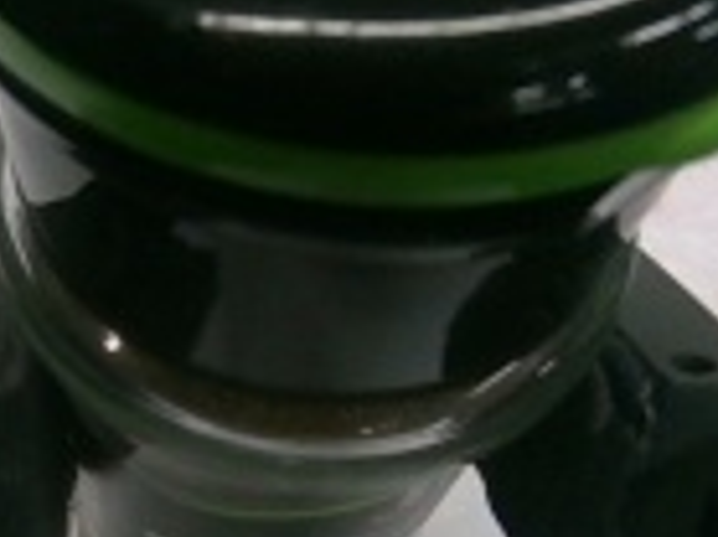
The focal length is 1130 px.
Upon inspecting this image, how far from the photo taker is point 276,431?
6.1 centimetres

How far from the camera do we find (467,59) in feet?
0.133

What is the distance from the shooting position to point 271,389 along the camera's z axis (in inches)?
2.36

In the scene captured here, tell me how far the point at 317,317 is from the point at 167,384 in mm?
13

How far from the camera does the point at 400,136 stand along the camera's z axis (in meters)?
0.041

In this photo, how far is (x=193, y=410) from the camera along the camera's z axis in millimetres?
61

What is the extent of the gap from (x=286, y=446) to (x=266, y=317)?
0.011m

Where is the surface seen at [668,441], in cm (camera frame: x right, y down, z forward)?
(2.0, 1.1, 7.6)

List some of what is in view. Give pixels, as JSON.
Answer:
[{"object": "glass jar", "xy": [271, 317]}]

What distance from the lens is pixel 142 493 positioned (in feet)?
0.246

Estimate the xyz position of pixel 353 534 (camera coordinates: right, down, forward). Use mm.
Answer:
(0, 19, 77)

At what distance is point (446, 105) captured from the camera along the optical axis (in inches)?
1.61

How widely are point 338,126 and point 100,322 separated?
0.085 ft

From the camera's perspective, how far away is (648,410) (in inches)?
3.02
